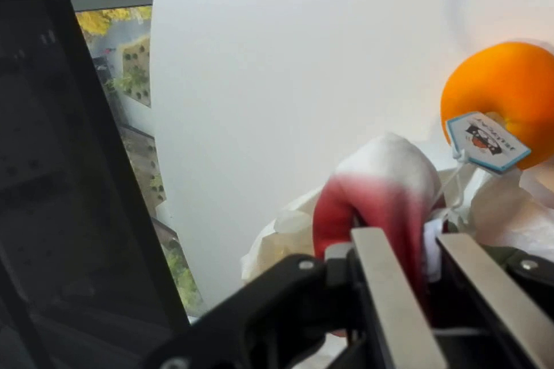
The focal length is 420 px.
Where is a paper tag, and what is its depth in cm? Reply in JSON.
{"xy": [480, 136], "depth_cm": 21.4}
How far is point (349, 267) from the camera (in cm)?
12.1
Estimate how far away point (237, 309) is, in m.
0.095
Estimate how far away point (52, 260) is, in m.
1.036
